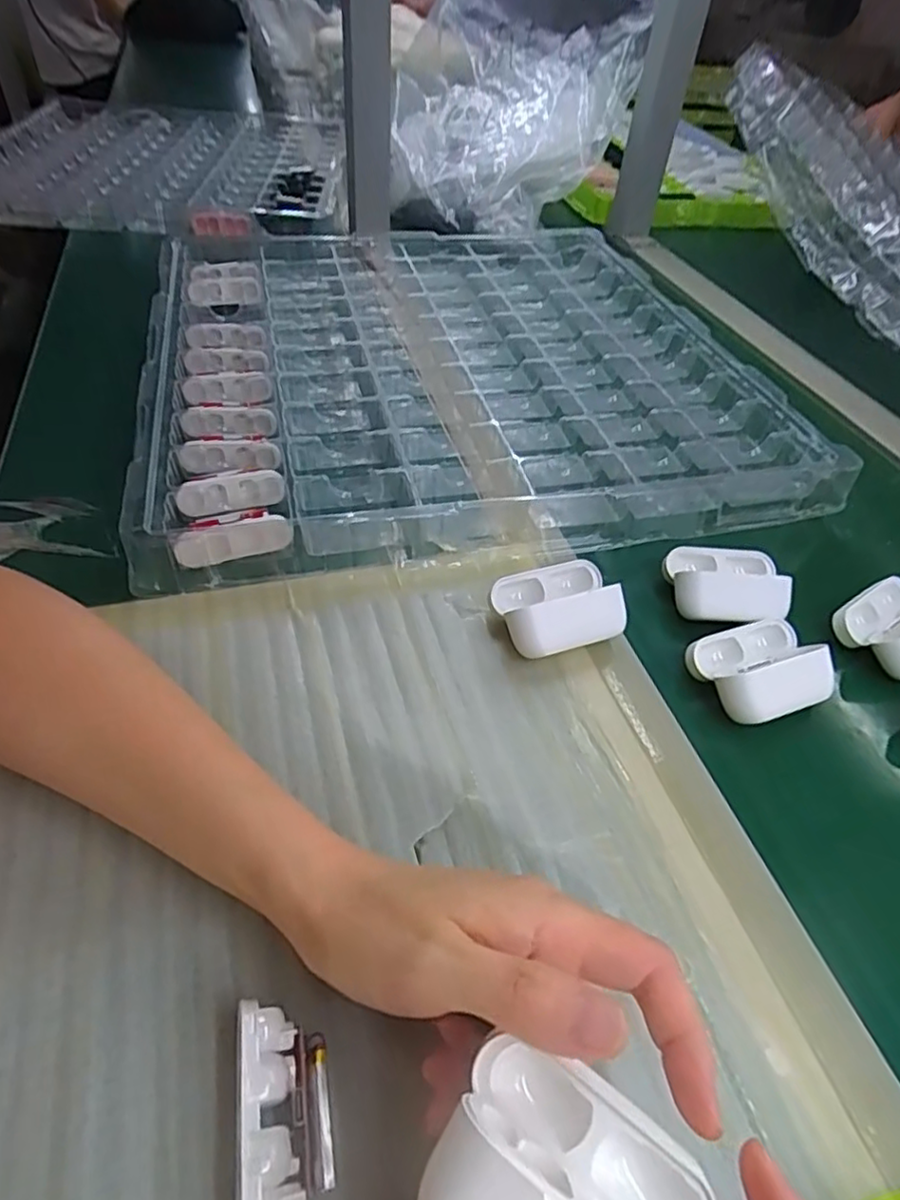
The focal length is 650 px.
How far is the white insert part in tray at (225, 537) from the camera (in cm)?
36.2
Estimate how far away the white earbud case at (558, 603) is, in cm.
34.5
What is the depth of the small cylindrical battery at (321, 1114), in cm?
19.6
